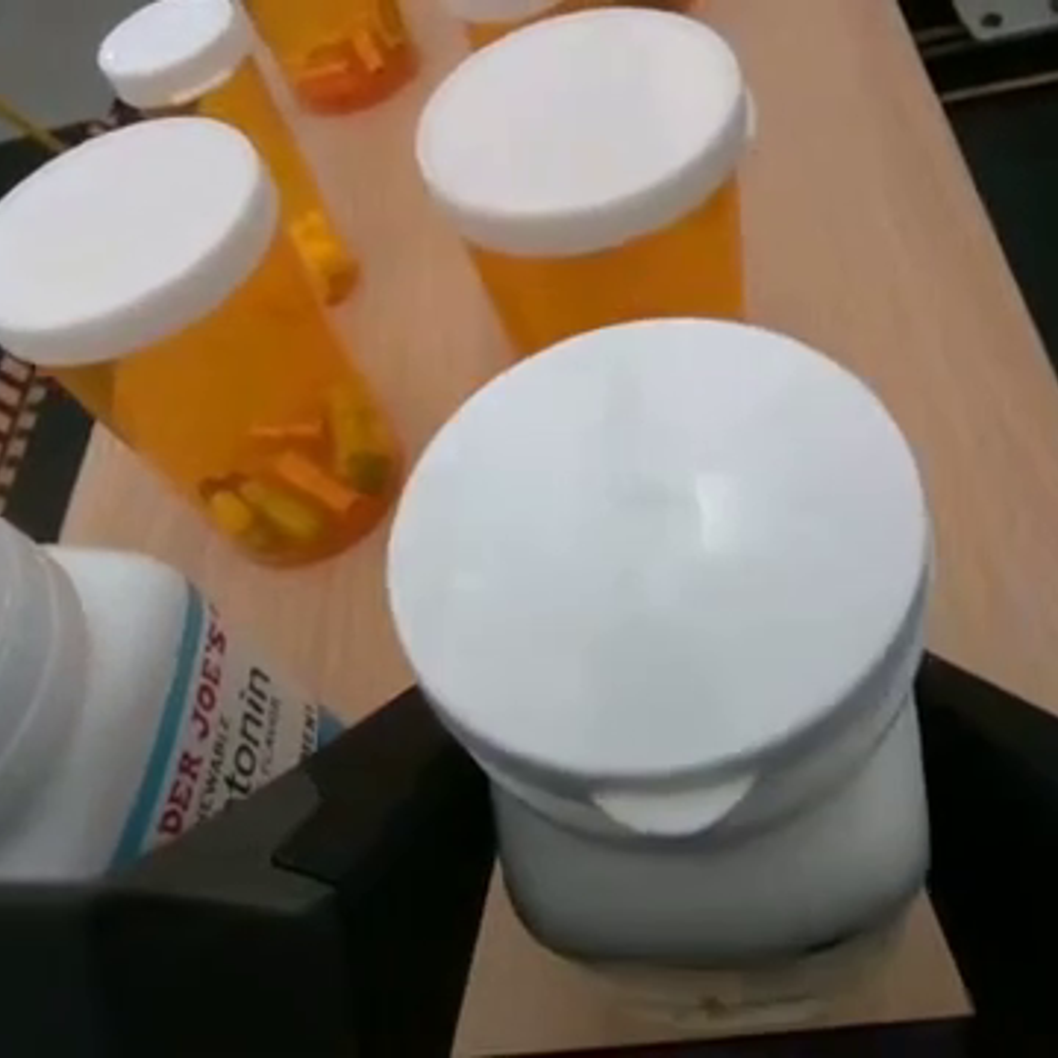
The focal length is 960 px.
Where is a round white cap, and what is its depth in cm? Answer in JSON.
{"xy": [662, 527], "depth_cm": 6.9}
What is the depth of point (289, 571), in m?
0.169
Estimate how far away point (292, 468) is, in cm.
15.7
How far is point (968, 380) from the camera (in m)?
0.163
